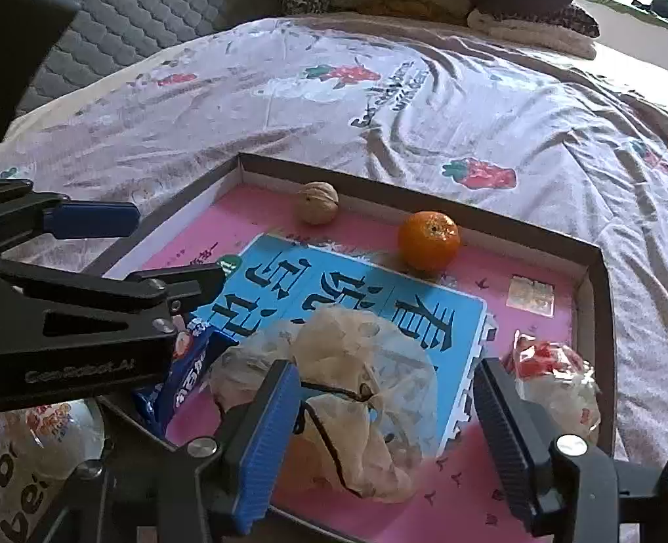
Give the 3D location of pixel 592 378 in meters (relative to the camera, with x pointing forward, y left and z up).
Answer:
(0.138, -0.106, -0.046)

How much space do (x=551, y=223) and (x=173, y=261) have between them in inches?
11.85

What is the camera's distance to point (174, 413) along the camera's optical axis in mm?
178

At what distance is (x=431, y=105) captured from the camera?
462 mm

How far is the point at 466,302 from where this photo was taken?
0.24m

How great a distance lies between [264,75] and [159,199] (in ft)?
1.02

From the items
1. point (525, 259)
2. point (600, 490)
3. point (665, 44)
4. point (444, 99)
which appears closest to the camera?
point (600, 490)

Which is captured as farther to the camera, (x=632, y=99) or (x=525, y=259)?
(x=632, y=99)

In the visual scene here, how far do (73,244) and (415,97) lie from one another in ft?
1.39

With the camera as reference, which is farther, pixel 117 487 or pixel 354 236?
pixel 354 236

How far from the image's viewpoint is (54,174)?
37.0 cm

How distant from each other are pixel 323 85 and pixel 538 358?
18.56 inches

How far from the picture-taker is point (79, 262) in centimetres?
27.4

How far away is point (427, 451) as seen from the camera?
0.521 feet

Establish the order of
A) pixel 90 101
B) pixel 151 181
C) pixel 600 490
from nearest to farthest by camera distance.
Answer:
pixel 600 490 < pixel 151 181 < pixel 90 101

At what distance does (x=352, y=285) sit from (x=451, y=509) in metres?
0.15

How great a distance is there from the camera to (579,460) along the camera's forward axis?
0.212 feet

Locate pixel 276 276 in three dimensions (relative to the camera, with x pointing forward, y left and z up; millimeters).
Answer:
(260, 37, -3)

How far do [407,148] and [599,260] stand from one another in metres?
0.22

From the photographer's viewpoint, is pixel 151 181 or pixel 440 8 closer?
pixel 151 181

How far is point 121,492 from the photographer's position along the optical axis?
0.230 ft

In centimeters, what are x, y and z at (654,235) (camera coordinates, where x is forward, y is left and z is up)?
(27.8, -28.6, 3.2)

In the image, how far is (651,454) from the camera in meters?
0.15
